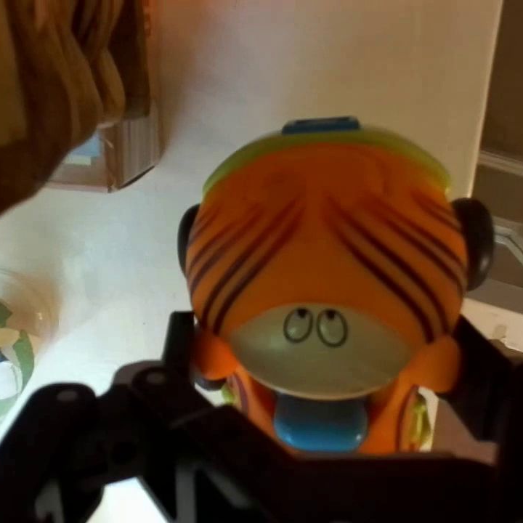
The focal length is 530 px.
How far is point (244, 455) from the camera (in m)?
0.088
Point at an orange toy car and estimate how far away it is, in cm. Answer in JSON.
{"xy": [333, 253], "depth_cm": 13.2}
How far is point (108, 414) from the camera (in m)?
0.114
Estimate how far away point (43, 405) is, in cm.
10.9
